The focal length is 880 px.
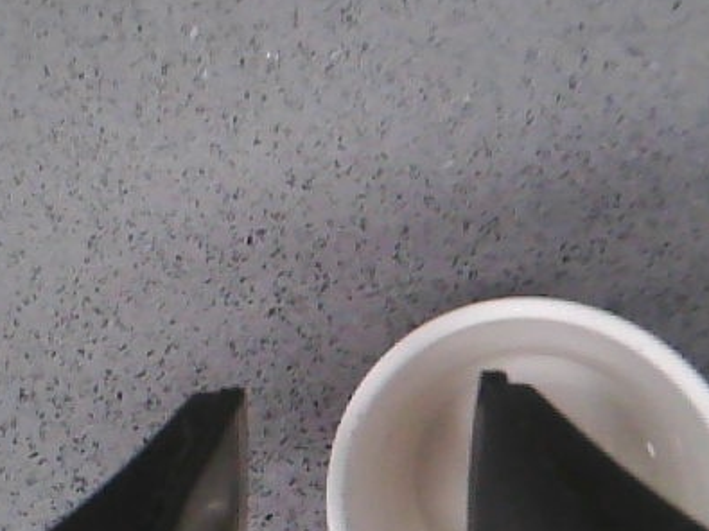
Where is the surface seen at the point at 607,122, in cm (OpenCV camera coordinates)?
(8.7, -4.9, 30.3)

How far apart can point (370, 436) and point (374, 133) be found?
132 millimetres

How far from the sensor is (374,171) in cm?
31.6

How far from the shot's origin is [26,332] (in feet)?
1.086

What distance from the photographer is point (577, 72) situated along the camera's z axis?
309mm

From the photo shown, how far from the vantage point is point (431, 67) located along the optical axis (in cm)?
32.0

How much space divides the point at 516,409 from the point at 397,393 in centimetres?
11.9

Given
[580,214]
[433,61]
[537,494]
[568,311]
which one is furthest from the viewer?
[433,61]

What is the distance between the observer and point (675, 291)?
287 millimetres

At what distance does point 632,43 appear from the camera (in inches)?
12.07

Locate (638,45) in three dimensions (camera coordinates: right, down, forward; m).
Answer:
(0.099, -0.077, 0.306)

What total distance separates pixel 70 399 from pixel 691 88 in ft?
0.801

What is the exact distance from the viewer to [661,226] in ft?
0.958

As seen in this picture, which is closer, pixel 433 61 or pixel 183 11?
pixel 433 61

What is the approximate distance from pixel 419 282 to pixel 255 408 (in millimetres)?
72

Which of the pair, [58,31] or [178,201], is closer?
[178,201]

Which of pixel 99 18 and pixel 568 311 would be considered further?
pixel 99 18

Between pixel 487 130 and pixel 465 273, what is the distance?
52 millimetres

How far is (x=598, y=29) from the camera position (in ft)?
1.018

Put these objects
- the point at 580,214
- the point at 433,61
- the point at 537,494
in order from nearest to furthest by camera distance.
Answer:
the point at 537,494
the point at 580,214
the point at 433,61

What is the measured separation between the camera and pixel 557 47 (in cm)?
31.2

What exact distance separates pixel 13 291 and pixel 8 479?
0.226ft

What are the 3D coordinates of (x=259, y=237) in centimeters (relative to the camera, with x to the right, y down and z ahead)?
(-3.5, -1.0, 32.0)
